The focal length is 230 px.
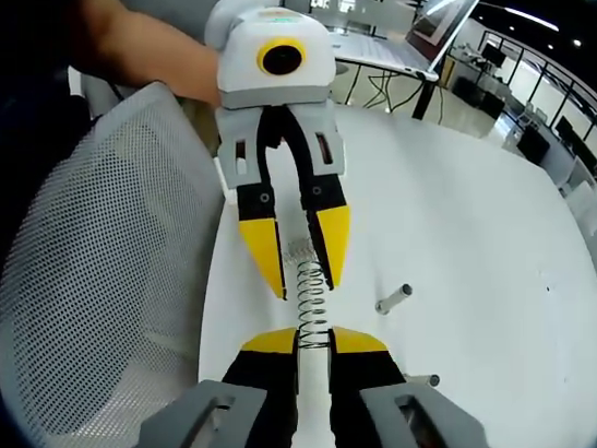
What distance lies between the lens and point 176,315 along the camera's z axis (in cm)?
21.3

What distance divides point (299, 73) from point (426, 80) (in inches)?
15.70

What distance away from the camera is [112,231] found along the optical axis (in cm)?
15.8

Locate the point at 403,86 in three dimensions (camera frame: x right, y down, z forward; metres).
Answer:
(1.574, -2.101, 2.806)

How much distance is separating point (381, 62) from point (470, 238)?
0.358 metres

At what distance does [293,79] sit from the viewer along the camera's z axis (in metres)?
0.120

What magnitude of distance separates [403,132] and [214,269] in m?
0.464

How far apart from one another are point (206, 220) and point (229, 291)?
0.105 m

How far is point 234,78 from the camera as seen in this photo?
0.368 ft

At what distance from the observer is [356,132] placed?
1.387ft

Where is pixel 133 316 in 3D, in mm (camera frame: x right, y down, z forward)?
(-159, 87, 166)

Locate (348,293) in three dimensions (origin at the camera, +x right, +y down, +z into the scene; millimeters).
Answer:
(53, 73, 231)

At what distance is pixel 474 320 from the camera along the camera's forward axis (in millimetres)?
211

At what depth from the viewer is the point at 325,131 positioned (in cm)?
14.7

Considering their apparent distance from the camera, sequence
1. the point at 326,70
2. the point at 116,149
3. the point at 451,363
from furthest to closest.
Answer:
the point at 451,363
the point at 116,149
the point at 326,70

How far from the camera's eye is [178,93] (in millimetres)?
203

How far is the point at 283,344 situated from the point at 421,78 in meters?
0.499

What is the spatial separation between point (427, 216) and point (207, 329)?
0.322 meters

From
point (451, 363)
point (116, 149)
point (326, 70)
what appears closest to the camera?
point (326, 70)

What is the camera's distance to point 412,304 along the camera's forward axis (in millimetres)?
226

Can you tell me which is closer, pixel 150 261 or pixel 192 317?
pixel 150 261

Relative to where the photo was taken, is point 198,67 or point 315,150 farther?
point 198,67

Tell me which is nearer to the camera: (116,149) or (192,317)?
(116,149)
